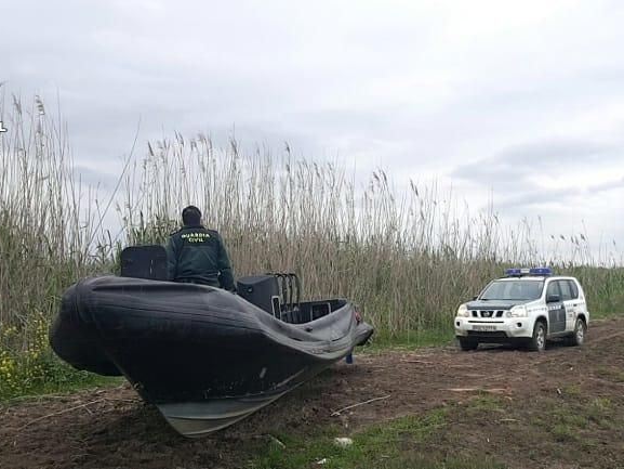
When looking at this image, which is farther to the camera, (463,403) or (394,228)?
(394,228)

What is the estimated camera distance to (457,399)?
732 centimetres

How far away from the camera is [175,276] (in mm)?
6112

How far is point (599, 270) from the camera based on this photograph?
23042 mm

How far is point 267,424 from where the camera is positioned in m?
6.46

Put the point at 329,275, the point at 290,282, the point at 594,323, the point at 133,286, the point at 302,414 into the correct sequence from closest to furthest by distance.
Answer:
the point at 133,286 < the point at 302,414 < the point at 290,282 < the point at 329,275 < the point at 594,323

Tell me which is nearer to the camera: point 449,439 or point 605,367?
point 449,439

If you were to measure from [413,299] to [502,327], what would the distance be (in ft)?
9.30

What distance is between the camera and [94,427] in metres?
6.47

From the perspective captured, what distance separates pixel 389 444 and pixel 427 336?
842 centimetres

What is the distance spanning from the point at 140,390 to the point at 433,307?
32.9 feet

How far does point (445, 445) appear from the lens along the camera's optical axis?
5.56m

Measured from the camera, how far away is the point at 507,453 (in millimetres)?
5456

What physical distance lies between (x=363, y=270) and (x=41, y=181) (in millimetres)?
6240

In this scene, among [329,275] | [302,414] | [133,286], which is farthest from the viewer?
[329,275]

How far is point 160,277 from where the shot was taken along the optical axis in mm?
6576

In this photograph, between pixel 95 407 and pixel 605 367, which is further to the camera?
pixel 605 367

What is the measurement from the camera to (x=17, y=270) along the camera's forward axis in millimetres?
8812

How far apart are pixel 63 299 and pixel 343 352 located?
11.7 feet

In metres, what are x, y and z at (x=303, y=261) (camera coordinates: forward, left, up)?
(12.21, 0.15, -0.46)

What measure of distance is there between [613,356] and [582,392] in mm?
3360

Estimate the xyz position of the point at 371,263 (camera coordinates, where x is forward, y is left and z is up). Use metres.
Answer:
(13.51, -1.12, -0.55)

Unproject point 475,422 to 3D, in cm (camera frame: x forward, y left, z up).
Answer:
(622, -141, -163)
